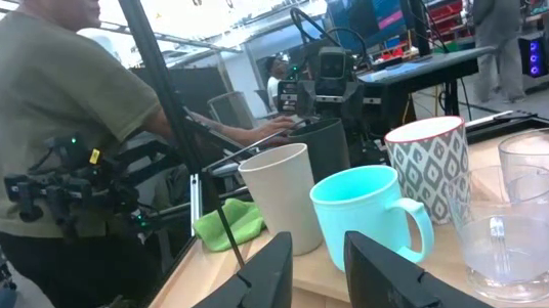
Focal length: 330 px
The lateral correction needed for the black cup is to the right.
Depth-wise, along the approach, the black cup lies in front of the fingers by 32.1 cm.
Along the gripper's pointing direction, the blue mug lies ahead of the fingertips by 16.6 cm.
